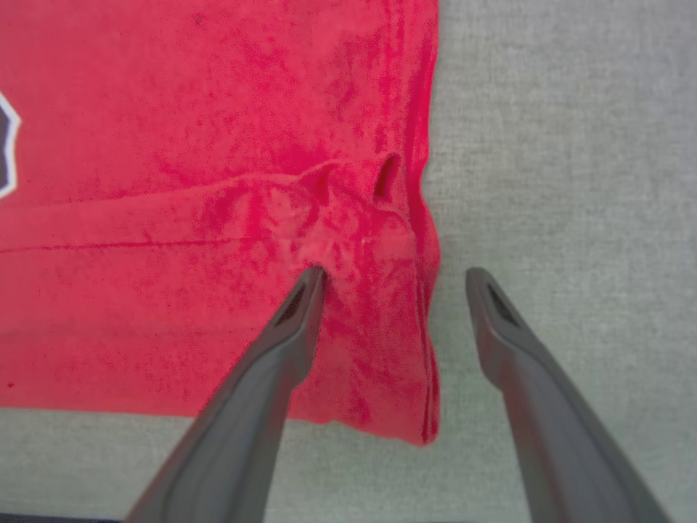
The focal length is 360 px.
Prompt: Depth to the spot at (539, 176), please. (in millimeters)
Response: 114 mm

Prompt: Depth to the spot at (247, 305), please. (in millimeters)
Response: 119 mm

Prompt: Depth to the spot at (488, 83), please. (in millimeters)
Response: 116 mm

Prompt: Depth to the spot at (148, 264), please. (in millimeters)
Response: 122 mm

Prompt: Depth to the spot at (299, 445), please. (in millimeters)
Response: 126 mm

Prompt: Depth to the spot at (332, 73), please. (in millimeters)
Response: 117 mm

